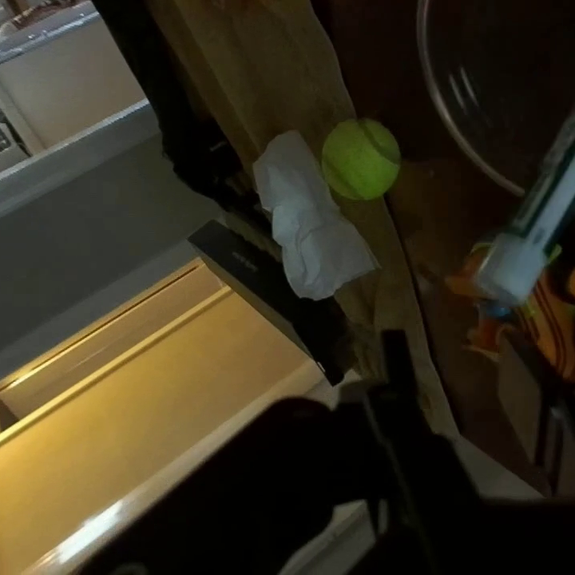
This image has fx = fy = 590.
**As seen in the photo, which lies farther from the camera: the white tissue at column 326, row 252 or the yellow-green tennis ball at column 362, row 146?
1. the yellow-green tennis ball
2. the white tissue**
2

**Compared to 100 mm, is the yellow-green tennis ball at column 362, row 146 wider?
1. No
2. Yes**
1

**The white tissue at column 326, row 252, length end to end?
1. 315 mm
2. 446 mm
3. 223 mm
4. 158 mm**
4

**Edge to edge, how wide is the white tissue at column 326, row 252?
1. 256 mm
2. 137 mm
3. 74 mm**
3

